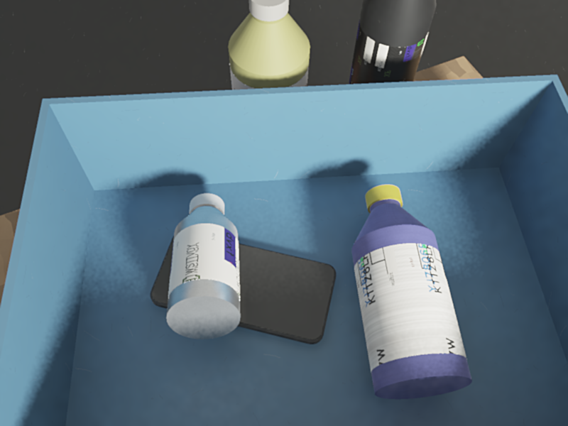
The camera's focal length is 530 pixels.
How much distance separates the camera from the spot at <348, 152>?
The spot at <348, 152> sits about 48.0 centimetres away.
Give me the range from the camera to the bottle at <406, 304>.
Looks like 37.5 centimetres.
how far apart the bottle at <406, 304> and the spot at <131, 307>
approx 22.2 centimetres
